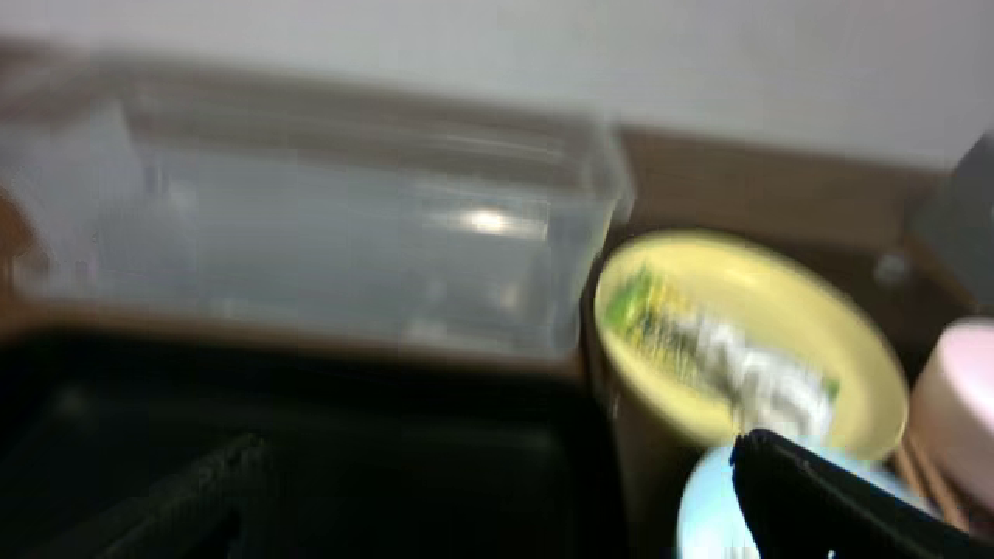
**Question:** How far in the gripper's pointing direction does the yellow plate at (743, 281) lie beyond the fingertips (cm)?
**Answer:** 25.7 cm

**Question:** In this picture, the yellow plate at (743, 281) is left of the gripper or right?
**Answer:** right

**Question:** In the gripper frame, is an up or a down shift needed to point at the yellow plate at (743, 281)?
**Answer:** down

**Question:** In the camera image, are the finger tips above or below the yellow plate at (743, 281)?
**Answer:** below

